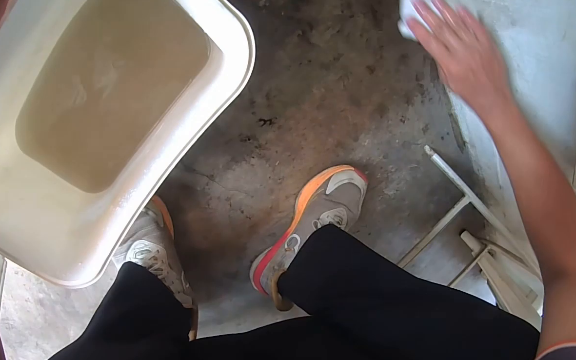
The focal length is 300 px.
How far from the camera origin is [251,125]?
17.22 inches

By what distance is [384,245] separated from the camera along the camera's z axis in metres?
0.683

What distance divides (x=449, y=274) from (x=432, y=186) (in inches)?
18.62

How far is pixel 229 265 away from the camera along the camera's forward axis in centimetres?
54.2

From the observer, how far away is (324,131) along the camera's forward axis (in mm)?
484

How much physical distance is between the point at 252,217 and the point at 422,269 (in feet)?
1.894

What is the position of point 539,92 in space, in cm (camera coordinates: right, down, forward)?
(33.5, -14.0, 29.6)

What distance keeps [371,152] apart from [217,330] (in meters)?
0.498

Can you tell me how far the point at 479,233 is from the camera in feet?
2.708

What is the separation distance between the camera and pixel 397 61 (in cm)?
46.3

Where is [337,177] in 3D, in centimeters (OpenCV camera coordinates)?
(7.6, -0.4, 46.8)

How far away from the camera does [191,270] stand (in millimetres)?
508

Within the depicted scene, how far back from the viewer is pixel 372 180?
0.570 m

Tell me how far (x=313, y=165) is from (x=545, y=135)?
0.386 m

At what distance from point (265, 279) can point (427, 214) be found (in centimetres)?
43.2

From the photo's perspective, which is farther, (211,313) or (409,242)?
(409,242)

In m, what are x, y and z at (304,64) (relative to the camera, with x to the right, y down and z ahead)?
(0.021, -0.169, 0.419)

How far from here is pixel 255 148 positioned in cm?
45.5

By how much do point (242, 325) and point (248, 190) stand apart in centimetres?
34.3
